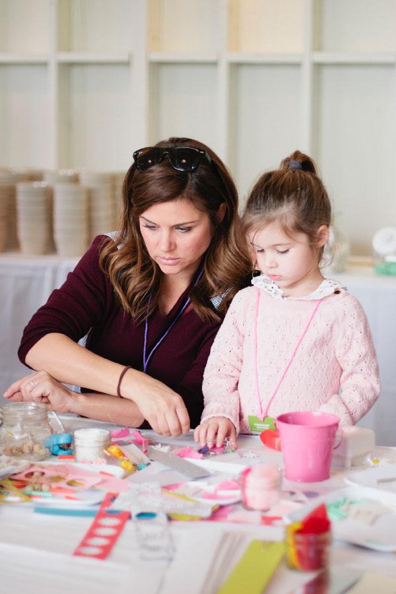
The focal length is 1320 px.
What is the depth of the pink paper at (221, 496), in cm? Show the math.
Opposite edges: (203, 496), (239, 497)
Actual span ≈ 5.5 cm
Span in the image = √((239 − 203)² + (497 − 496)²) = 36 px
Distance from the camera = focal length × actual span / span in the image = 1320 × 5.5 / 36 = 201.7 cm
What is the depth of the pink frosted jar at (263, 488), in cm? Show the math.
Opposite edges: (261, 464), (261, 511)
Actual span ≈ 7.1 cm
Span in the image = 511 − 464 = 47 px
Distance from the camera = focal length × actual span / span in the image = 1320 × 7.1 / 47 = 199.4 cm
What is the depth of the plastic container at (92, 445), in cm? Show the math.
Opposite edges: (73, 443), (110, 443)
Actual span ≈ 6.2 cm
Span in the image = 110 − 73 = 37 px
Distance from the camera = focal length × actual span / span in the image = 1320 × 6.2 / 37 = 221.2 cm
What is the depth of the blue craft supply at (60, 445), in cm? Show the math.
Opposite edges: (45, 444), (72, 444)
Actual span ≈ 4.6 cm
Span in the image = 72 − 45 = 27 px
Distance from the camera = focal length × actual span / span in the image = 1320 × 4.6 / 27 = 224.9 cm
